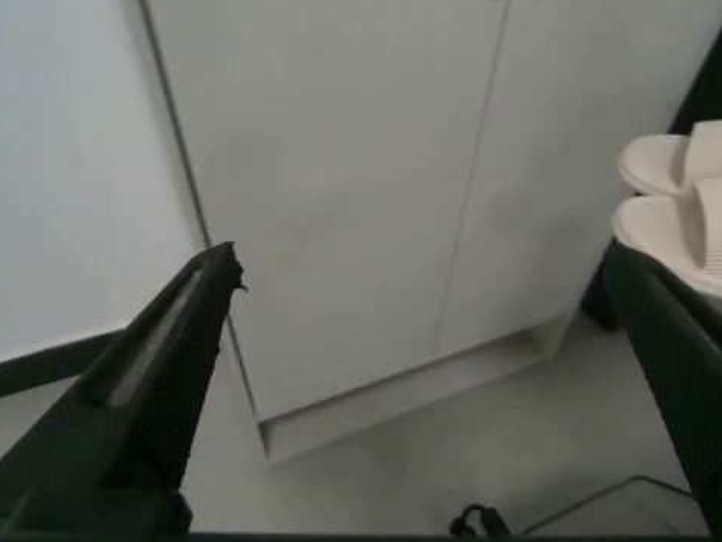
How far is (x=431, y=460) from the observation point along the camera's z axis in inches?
25.13

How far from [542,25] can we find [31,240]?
0.499 meters

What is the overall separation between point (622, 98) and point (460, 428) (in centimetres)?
45.6

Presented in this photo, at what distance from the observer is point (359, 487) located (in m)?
0.610

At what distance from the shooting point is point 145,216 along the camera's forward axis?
538 mm

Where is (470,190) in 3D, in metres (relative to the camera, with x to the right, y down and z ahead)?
(0.086, -0.064, 0.388)

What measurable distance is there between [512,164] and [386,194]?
11.1 centimetres

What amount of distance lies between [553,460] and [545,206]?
0.383 m

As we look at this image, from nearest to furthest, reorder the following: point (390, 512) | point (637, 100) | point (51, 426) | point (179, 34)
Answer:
point (51, 426), point (179, 34), point (637, 100), point (390, 512)

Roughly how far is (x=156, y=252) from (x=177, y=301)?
508mm

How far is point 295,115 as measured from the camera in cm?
27.9

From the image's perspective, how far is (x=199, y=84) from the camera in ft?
0.798

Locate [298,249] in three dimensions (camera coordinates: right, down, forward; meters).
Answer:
(-0.044, -0.015, 0.349)

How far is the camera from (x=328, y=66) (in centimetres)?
26.9

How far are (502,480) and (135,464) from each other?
0.640 m

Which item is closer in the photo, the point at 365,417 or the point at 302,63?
the point at 302,63

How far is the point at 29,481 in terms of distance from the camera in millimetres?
68

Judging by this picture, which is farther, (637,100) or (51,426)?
(637,100)

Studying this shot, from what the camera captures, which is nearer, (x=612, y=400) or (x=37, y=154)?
(x=37, y=154)

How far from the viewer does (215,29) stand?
0.756 feet

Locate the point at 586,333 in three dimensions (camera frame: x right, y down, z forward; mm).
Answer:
(364, 100, 781)

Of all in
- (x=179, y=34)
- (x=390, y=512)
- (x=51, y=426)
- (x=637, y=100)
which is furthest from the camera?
(x=390, y=512)

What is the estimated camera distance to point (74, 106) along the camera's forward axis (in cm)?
44.0
